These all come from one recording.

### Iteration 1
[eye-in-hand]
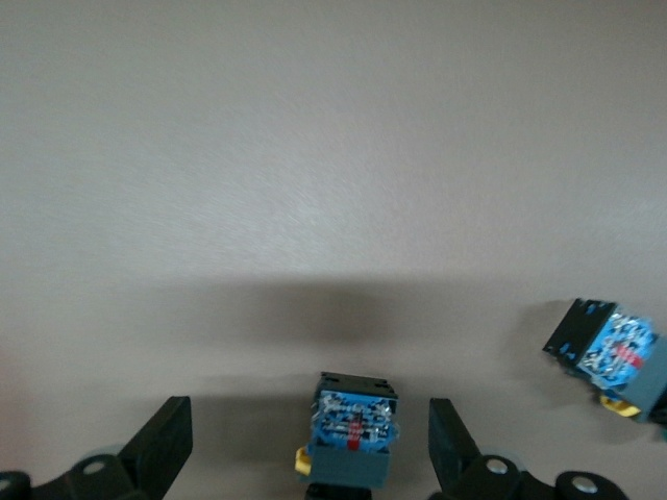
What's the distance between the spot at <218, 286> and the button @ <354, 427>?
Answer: 3.5 inches
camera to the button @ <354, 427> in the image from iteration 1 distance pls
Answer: 6.6 inches

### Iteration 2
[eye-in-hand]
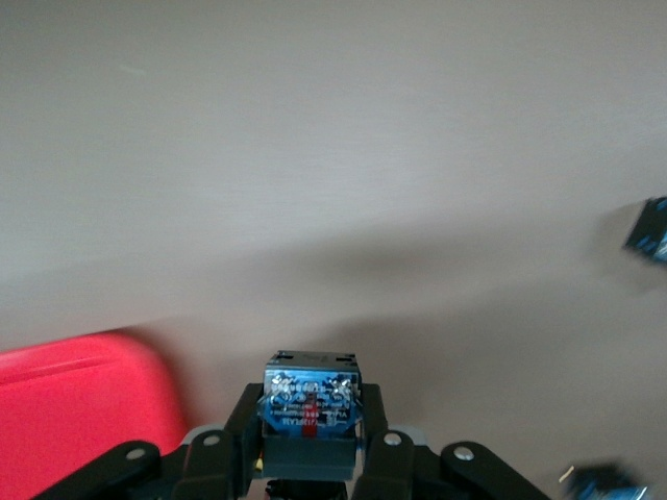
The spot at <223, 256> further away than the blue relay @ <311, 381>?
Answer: yes
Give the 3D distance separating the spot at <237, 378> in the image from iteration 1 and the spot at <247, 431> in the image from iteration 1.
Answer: 1.0 inches
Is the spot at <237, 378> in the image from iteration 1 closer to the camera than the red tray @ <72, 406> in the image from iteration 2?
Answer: yes
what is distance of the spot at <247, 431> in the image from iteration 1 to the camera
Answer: 7.6 inches
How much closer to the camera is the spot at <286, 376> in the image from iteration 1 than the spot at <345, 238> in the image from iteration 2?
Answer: 1.9 inches
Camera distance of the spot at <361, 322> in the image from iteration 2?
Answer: 9.7 inches
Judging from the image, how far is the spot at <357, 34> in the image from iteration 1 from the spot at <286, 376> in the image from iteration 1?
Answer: 6.7 inches
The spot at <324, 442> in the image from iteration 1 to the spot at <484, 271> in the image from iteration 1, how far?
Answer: 4.3 inches
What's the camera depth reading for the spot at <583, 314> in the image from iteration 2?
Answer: 9.4 inches
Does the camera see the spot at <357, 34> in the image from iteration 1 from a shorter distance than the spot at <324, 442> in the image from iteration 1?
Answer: no
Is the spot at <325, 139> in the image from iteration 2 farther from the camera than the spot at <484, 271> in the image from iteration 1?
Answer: yes
